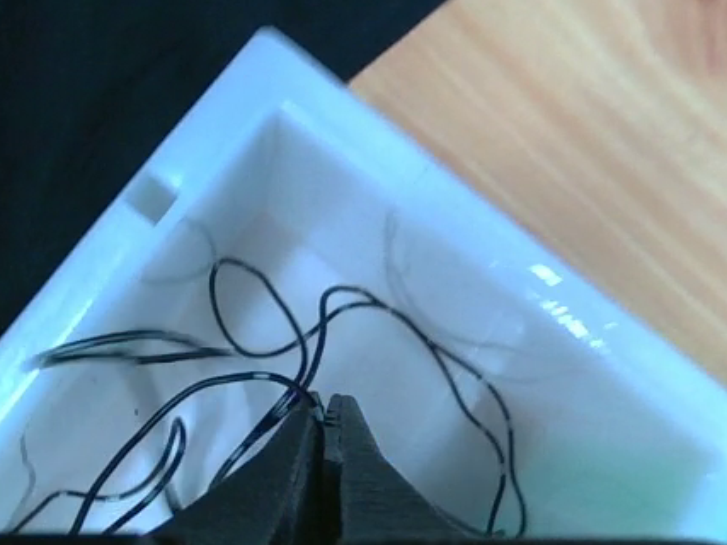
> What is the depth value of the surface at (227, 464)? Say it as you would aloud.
one hundred eighty-three millimetres
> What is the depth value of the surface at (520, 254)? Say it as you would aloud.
one hundred twenty-nine millimetres
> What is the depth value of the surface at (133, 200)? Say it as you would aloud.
one hundred eighteen millimetres
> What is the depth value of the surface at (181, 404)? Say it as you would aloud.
one hundred eighty-four millimetres
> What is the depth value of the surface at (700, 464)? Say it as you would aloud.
one hundred thirty millimetres
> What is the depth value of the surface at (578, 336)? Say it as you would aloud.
one hundred twenty-eight millimetres
